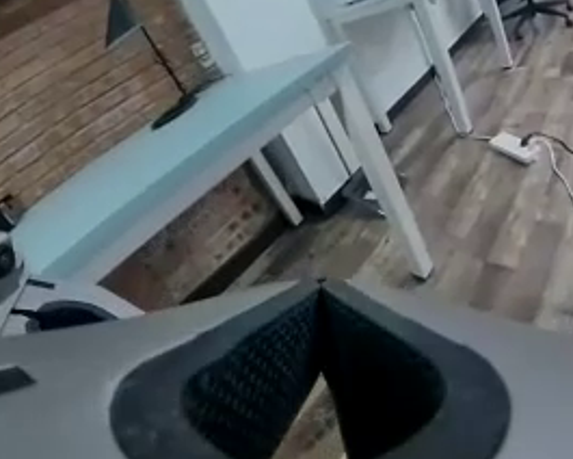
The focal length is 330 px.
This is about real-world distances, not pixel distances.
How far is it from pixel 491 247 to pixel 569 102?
0.89 metres

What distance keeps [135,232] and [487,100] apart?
174.8 centimetres

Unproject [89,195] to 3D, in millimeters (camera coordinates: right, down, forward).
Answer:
(-411, -49, 646)

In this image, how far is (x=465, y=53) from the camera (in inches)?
79.26

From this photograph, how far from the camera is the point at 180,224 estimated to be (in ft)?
4.37

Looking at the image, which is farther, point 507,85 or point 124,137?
point 507,85

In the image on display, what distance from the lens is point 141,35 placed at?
103.0 cm

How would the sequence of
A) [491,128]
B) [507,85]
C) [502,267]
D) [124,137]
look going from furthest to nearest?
1. [507,85]
2. [491,128]
3. [124,137]
4. [502,267]

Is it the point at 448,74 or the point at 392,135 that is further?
the point at 392,135

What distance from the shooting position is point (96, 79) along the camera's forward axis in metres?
1.00

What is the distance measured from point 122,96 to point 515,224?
1.43 meters

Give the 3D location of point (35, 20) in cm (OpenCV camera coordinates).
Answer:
(-89.5, -62.7, 82.6)

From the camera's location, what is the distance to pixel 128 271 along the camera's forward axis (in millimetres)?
1267

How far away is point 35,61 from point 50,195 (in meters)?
0.46

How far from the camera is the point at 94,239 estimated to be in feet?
1.50

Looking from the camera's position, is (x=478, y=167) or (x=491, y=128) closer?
(x=478, y=167)

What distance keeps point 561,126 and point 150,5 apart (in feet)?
5.78

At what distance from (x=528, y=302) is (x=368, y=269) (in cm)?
53.4

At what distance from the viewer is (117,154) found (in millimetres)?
916

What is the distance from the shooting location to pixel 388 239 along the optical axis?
122.0 centimetres

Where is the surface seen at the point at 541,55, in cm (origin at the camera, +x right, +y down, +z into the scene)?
(157.7, -96.1, 143.5)

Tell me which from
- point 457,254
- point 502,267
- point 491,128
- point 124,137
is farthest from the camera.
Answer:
point 491,128

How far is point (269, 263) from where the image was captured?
1.49 metres
